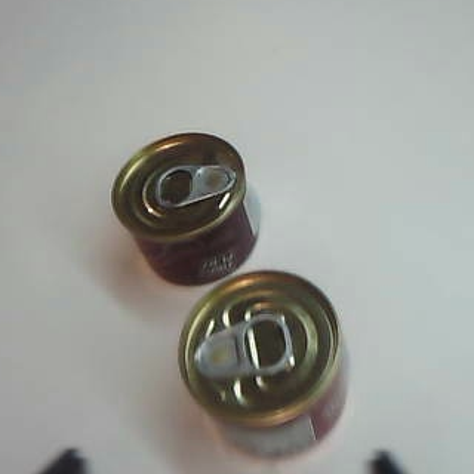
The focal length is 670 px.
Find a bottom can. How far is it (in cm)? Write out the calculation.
Location: (262, 359)
Edges: (243, 274), (283, 453)
Size in pixels = √((283 − 243)² + (453 − 274)²) = 183 px
Real size ≈ 6.2 cm
Distance = focal length × real size ÷ size in pixels = 670 × 6.2 ÷ 183 = 22.7 cm
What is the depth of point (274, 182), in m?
0.315
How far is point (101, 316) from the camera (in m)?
0.283
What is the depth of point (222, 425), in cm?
21.9
